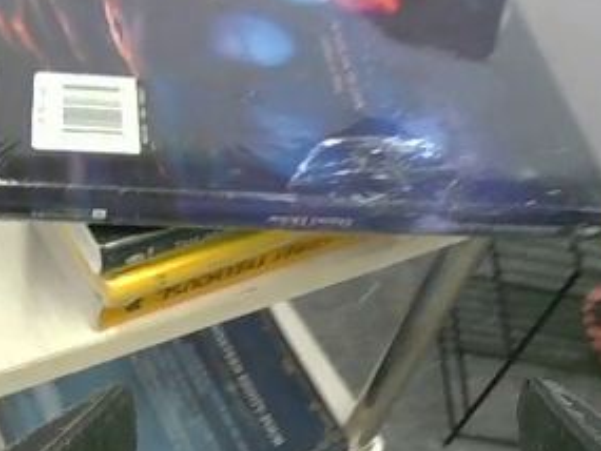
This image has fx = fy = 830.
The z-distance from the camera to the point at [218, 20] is thirty-one centimetres.
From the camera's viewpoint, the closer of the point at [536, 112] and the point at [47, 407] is the point at [536, 112].
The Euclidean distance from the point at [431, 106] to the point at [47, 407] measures thirty-four centimetres.
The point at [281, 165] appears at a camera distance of twenty-seven centimetres.
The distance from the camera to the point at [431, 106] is thirty-one centimetres.
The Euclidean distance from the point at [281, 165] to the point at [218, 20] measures seven centimetres.
